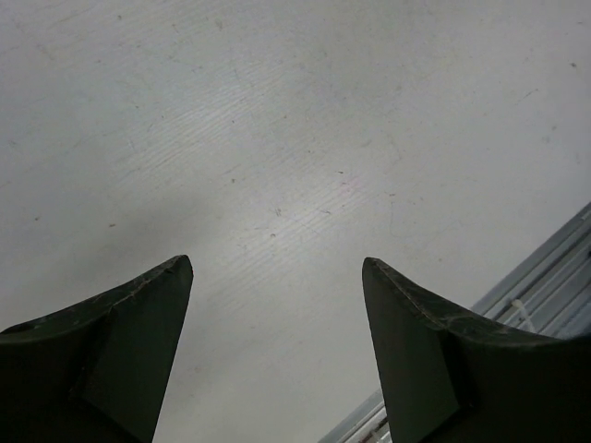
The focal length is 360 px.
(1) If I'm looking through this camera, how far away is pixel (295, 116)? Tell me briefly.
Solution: That's 298 mm.
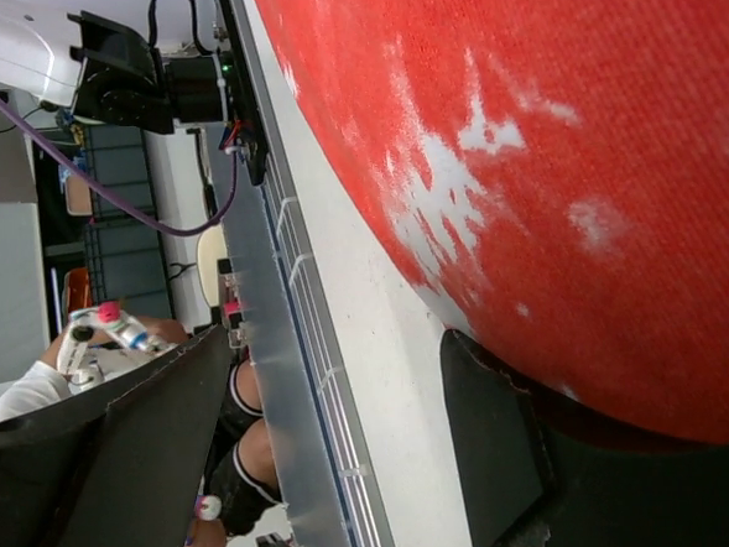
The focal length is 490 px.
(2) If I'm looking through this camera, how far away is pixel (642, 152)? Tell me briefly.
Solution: That's 62 mm.
